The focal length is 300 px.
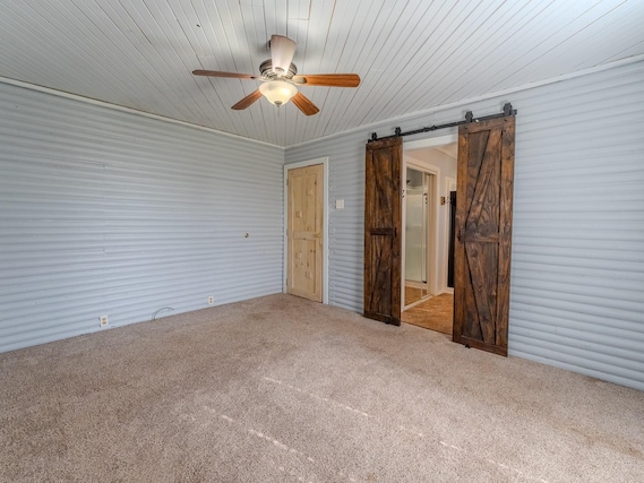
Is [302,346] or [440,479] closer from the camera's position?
[440,479]

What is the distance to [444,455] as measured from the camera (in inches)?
68.4

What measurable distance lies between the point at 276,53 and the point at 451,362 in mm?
3068

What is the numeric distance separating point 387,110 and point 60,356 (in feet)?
14.6

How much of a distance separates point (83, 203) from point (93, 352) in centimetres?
168

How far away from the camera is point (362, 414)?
6.80ft

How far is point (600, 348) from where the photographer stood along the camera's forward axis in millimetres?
2669

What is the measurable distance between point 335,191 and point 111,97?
121 inches

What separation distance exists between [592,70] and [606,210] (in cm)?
122

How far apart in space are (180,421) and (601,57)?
423cm

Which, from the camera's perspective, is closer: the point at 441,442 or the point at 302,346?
the point at 441,442

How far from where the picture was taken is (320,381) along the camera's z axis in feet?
8.17

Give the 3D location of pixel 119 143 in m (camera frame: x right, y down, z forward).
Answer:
(-2.51, -1.22, 3.57)

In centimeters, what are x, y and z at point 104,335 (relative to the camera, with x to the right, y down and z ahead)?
(-253, 109, 334)

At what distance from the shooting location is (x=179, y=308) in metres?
4.17

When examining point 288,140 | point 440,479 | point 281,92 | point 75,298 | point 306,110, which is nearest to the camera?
point 440,479

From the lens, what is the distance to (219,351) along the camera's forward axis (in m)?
3.03

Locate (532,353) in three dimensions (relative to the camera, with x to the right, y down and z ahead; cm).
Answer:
(207, 111, 300)

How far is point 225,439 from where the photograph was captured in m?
1.79

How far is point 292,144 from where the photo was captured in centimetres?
522

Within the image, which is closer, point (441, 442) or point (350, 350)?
point (441, 442)

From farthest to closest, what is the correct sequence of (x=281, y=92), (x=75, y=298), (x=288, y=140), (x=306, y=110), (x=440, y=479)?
(x=288, y=140)
(x=75, y=298)
(x=306, y=110)
(x=281, y=92)
(x=440, y=479)

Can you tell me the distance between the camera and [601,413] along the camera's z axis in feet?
7.17
